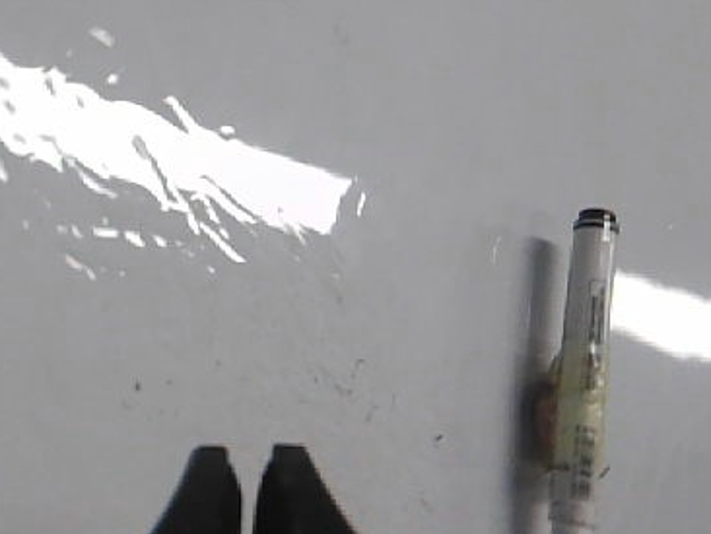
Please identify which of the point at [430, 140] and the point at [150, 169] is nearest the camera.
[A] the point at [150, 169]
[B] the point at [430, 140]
[A] the point at [150, 169]

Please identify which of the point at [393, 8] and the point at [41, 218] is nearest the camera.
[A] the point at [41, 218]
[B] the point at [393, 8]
[A] the point at [41, 218]

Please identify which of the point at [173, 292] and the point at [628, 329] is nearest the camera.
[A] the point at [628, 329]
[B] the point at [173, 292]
[B] the point at [173, 292]

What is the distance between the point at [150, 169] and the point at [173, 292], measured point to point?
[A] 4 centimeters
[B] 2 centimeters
[A] 4 centimeters

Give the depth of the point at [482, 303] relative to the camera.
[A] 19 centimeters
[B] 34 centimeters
[B] 34 centimeters

